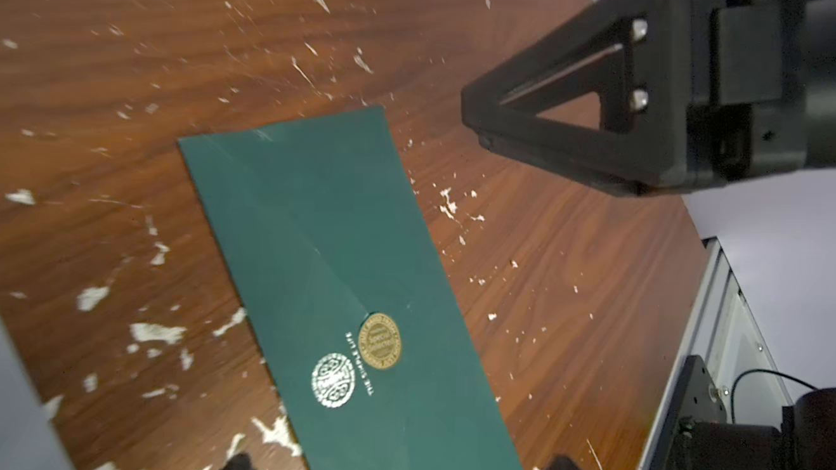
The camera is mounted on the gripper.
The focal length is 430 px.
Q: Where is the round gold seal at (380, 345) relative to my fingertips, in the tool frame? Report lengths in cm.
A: 0.8 cm left / 5.4 cm down / 9.5 cm forward
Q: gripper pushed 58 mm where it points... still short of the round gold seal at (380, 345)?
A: yes
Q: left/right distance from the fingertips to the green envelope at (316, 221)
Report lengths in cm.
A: 3.7 cm left
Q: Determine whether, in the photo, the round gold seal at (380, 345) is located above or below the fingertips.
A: above
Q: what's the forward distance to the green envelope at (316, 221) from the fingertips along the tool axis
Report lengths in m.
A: 0.115 m
